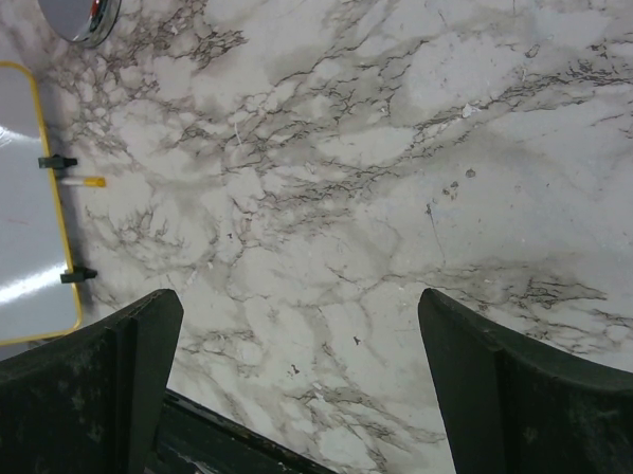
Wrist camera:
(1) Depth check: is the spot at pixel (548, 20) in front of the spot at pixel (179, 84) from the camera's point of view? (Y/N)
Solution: Y
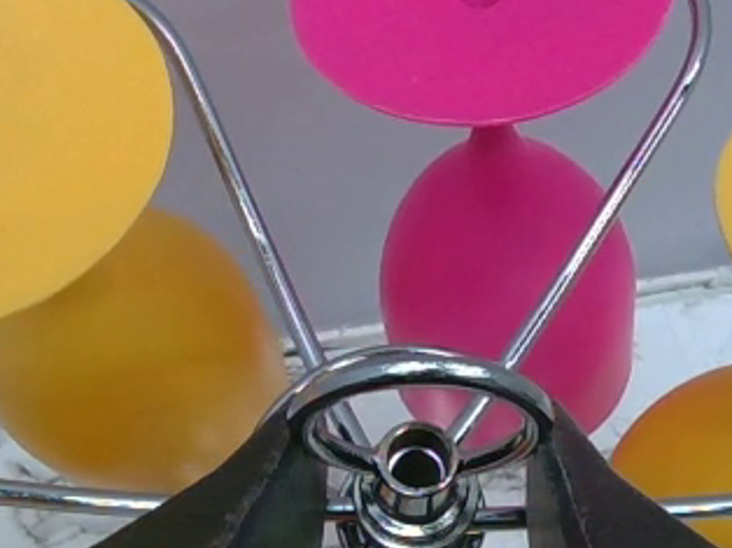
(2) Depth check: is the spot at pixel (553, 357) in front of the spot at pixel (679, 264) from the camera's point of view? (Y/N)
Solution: Y
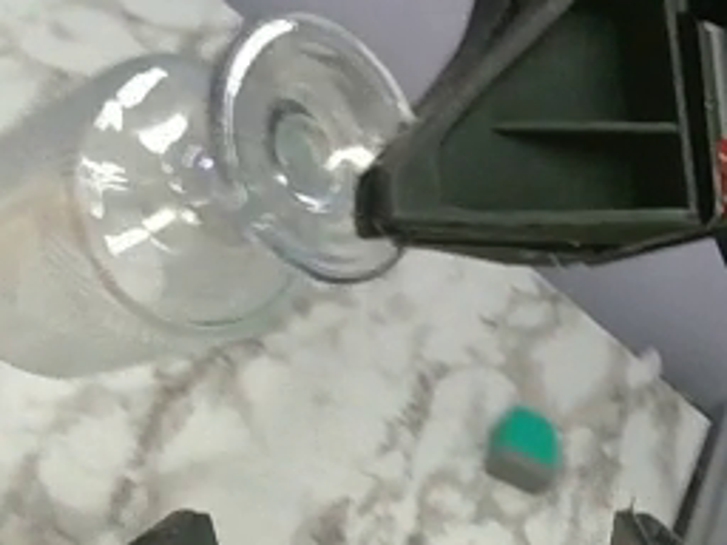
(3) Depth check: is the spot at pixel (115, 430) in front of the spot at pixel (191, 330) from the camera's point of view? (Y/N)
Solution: N
